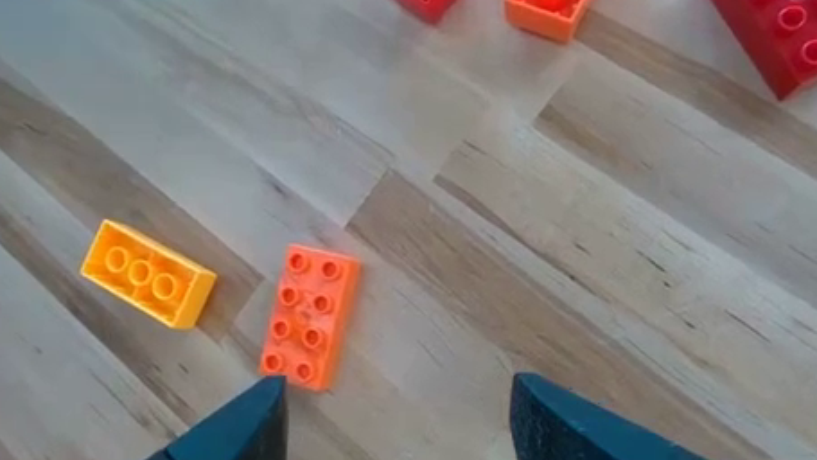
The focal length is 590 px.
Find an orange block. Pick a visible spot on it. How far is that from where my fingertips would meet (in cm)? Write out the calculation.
Where the fingertips would meet: pixel (405, 399), depth ≈ 10.9 cm
Orange block: pixel (133, 266), depth ≈ 29.4 cm
Ahead = object depth − fingertip depth = 29.4 − 10.9 = 18.5 cm
Right of the fingertips ≈ -11.9 cm
Down from the fingertips ≈ -3.5 cm
Distance = √(ahead² + right² + down²) = √(18.5² + (-11.9)² + (-3.5)²) = 22.3 cm
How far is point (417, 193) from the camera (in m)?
0.284
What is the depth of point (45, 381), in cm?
33.2
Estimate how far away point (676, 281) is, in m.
0.252
